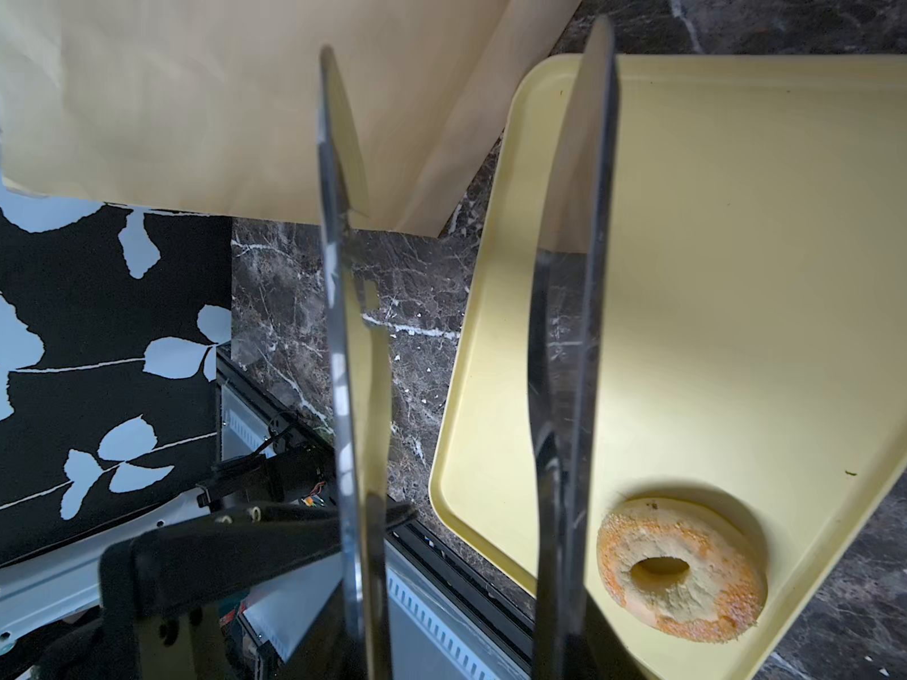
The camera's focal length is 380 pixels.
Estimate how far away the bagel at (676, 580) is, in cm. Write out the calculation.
True size: about 8.0 cm
Edge pixels: (658, 629), (703, 507)
Size in the image = sqrt((703 - 658)^2 + (629 - 507)^2) = 130 px
Depth = focal length * true size / size in the image = 380 * 8.0 / 130 = 23.4 cm
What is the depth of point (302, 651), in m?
0.063
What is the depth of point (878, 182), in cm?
18.8
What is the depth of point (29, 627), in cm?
31.7
